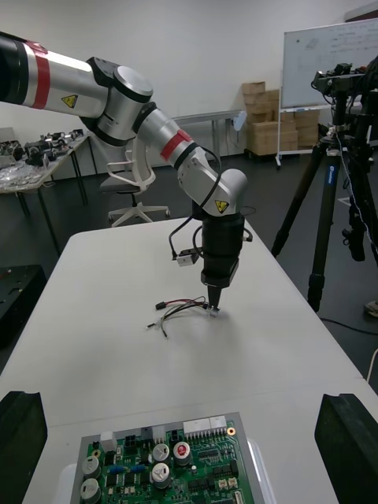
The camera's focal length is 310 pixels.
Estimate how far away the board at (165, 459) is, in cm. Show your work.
Real span ~ 18.3 cm
Endpoints: (79, 459), (244, 459)
Span in pixels = 244 - 79 = 165 px
Depth = focal length * real span / span in pixels = 310 * 18.3 / 165 = 34.4 cm
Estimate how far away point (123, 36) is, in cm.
408.7
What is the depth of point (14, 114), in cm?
465.7
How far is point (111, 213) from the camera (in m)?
3.289
